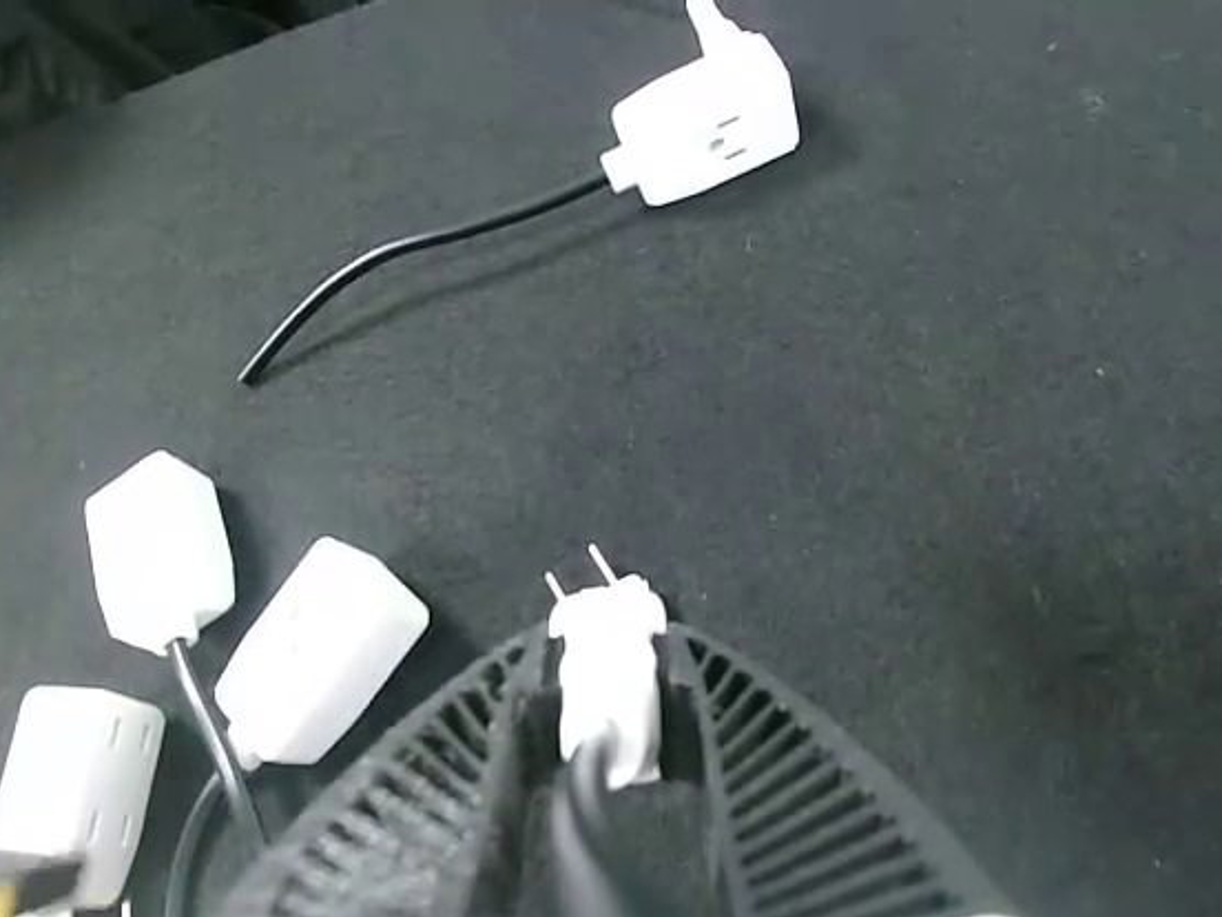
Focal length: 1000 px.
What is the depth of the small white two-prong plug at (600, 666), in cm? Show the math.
Actual span ≈ 1.2 cm
Edge pixels: (559, 670), (658, 662)
Span in the image = sqrt((658 - 559)^2 + (670 - 662)^2) = 99 px
Distance = focal length * actual span / span in the image = 1000 * 1.2 / 99 = 12.1 cm
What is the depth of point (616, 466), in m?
0.258
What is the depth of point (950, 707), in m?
0.210
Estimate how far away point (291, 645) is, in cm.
23.3
